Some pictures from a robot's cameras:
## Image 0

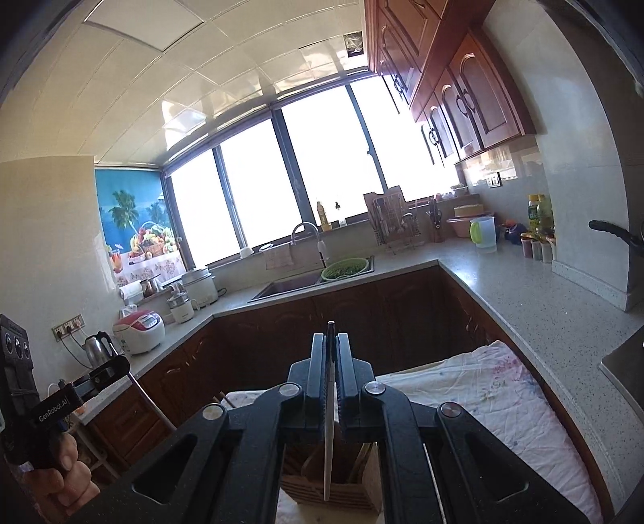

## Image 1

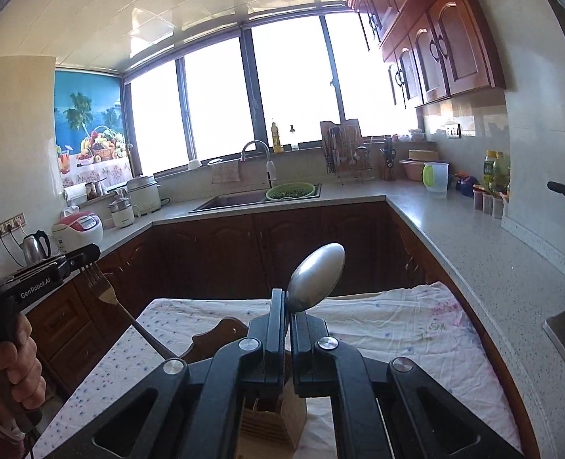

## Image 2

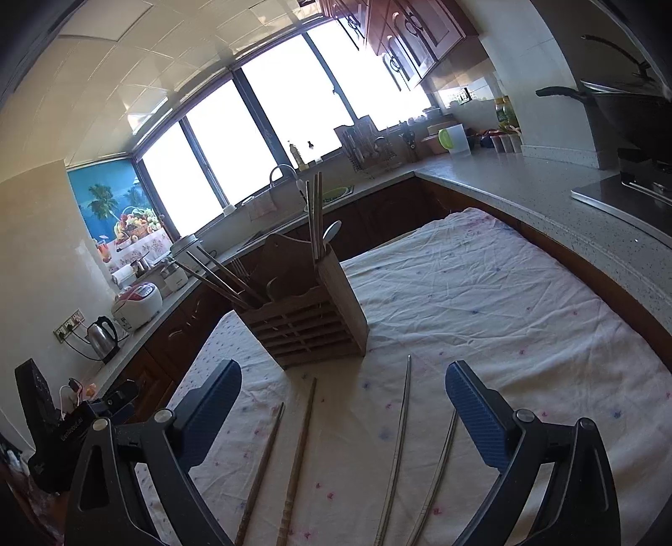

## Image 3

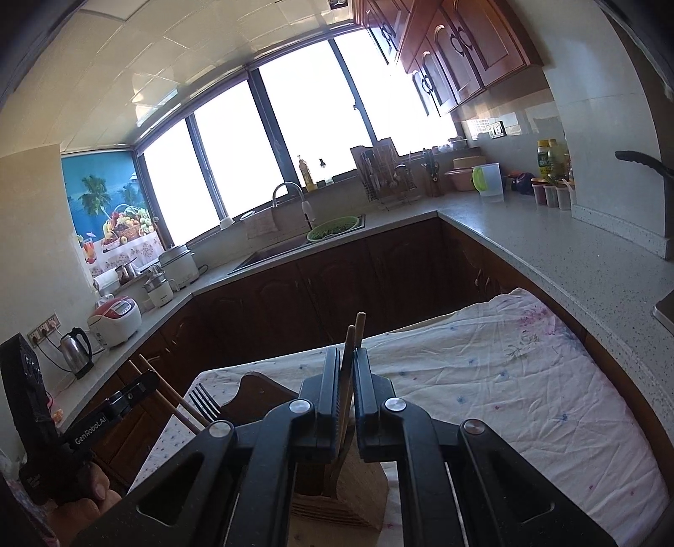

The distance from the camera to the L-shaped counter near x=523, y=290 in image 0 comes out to 58cm.
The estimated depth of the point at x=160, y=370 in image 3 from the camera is 101cm.
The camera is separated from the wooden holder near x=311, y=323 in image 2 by 33cm.
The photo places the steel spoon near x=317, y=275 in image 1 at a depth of 10cm.
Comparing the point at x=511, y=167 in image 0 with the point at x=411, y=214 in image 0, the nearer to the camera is the point at x=511, y=167 in image 0.
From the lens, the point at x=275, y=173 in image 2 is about 181cm away.
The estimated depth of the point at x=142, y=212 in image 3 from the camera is 176cm.
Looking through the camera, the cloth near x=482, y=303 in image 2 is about 31cm away.
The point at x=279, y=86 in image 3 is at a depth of 149cm.
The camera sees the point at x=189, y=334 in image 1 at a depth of 48cm.
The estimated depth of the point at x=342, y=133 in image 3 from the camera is 162cm.
